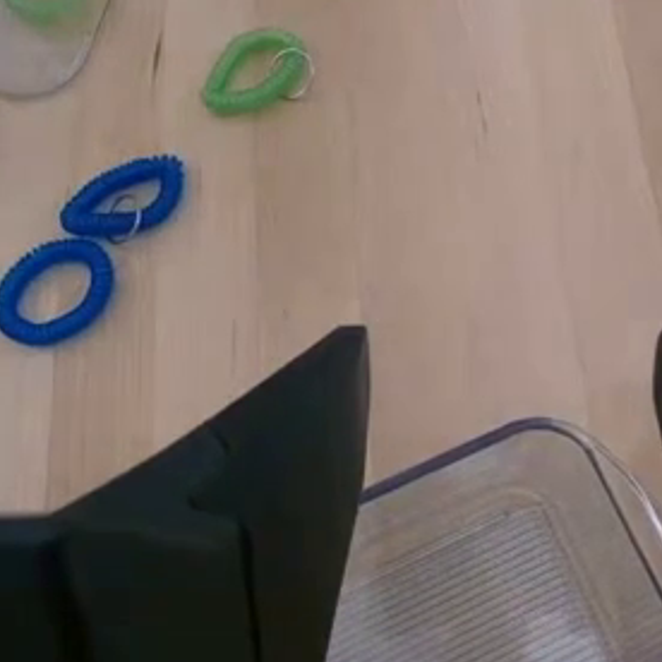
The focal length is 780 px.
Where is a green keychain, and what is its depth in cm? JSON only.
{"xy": [289, 75], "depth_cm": 39.3}
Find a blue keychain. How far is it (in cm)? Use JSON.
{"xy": [92, 224], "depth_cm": 36.6}
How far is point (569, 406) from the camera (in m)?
0.328
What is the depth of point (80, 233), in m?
0.370
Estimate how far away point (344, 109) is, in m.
0.389
